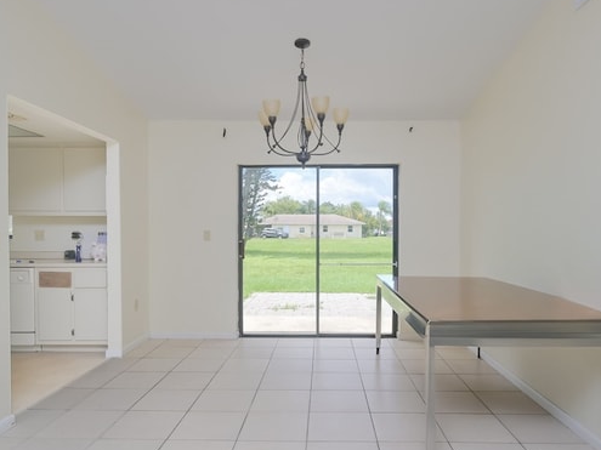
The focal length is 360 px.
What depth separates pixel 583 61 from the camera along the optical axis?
83.7 inches

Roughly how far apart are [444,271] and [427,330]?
2.52 meters

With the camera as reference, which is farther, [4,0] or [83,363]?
[83,363]

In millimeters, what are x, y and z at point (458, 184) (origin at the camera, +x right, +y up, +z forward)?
(1800, 458, 4100)

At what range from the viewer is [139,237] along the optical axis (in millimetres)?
3983

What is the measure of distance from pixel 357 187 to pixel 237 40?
205 cm

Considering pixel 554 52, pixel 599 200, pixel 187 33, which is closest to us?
pixel 599 200

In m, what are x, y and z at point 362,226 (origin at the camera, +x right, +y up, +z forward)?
(0.72, -0.01, 4.23)

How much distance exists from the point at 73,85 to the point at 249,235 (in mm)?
2191

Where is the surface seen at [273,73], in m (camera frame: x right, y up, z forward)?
(-0.24, 1.37, 3.28)

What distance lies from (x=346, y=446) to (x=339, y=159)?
287 cm

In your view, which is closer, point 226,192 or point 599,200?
point 599,200

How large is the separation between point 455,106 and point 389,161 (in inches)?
35.0

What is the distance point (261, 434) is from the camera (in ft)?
7.31

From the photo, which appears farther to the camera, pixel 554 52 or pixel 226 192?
pixel 226 192

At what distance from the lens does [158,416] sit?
2.47 metres

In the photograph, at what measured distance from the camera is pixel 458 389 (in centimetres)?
286

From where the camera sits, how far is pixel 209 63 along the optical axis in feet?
10.5

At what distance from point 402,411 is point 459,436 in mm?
394

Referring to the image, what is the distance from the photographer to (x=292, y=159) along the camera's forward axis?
4.15 m

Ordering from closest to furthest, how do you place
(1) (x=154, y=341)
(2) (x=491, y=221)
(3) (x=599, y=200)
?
1. (3) (x=599, y=200)
2. (2) (x=491, y=221)
3. (1) (x=154, y=341)

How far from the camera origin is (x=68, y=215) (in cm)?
397

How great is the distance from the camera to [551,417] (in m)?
2.40
